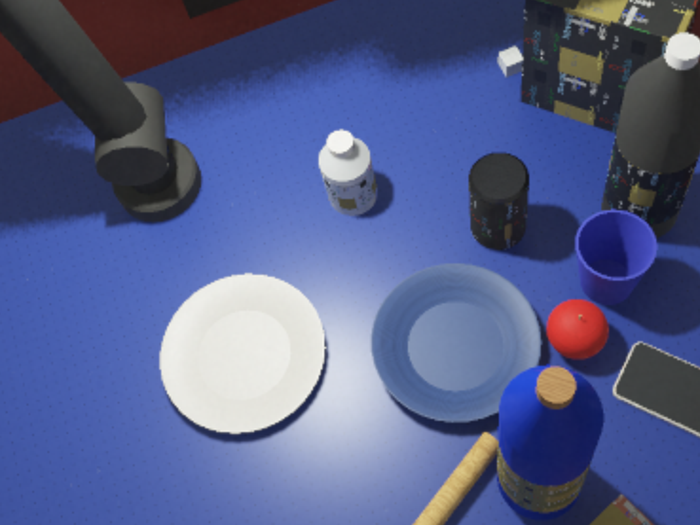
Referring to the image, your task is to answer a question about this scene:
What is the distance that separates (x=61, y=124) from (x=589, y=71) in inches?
27.63

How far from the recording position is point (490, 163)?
1.100m

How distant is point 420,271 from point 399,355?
4.00 inches

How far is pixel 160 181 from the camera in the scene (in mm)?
1224

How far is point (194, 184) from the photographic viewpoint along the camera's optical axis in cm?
125.2

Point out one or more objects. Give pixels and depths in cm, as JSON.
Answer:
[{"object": "phone", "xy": [691, 398], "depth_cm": 107.7}, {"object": "bottle", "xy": [547, 440], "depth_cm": 82.6}, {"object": "plate", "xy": [241, 353], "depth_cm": 116.8}]

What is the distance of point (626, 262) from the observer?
114.6cm

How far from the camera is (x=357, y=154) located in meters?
1.149

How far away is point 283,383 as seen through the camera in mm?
1142

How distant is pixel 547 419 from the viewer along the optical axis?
32.00 inches

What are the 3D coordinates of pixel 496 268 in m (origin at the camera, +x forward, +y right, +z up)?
(1.179, 0.172, -0.006)

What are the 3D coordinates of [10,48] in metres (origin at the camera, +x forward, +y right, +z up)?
(2.352, -0.814, 0.514)

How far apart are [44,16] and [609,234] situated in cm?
64.4

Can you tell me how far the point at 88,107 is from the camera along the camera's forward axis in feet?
3.495
